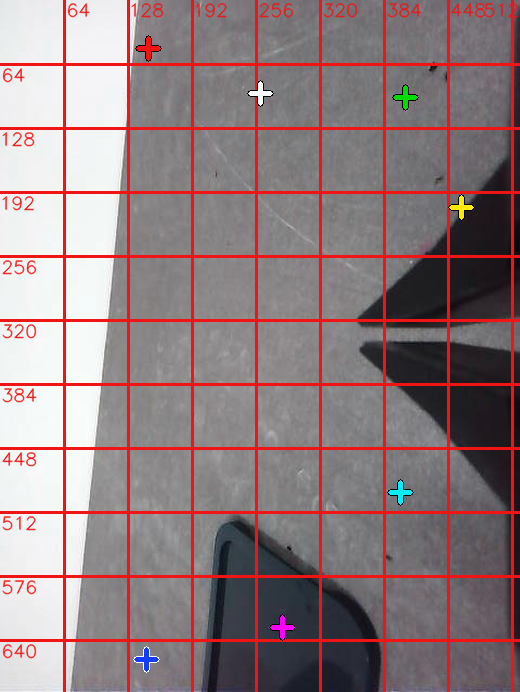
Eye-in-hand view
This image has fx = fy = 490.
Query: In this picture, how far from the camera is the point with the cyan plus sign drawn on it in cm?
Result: 25.6 cm
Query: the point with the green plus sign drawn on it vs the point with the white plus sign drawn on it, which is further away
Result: The point with the white plus sign drawn on it
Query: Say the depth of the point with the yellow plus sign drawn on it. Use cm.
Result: 23.9 cm
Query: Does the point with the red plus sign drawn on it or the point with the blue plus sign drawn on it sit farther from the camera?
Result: The point with the red plus sign drawn on it
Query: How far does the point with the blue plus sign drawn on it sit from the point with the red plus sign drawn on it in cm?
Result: 73.1 cm
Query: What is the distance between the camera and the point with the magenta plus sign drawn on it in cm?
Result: 31.9 cm
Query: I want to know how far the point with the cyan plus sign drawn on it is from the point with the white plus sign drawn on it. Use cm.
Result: 32.9 cm
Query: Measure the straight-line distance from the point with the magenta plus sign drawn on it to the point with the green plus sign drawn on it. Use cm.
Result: 33.3 cm
